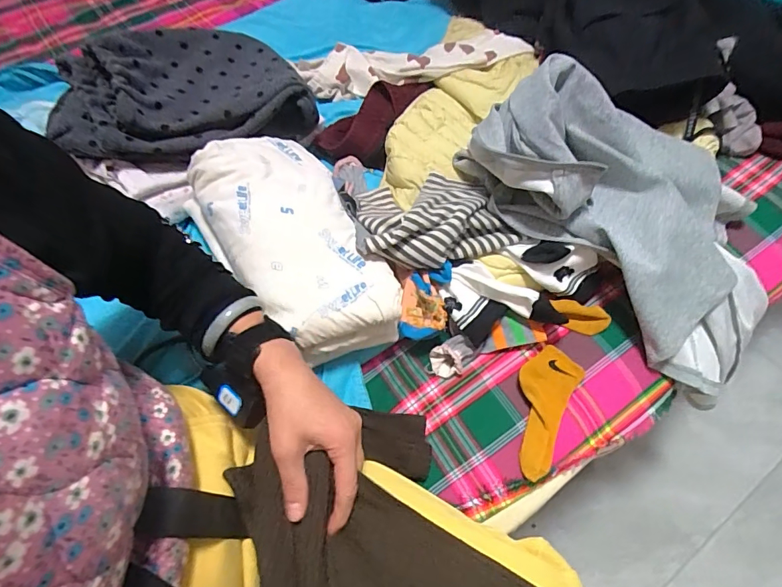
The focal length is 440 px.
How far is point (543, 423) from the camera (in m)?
0.51
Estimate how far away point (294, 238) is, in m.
0.50
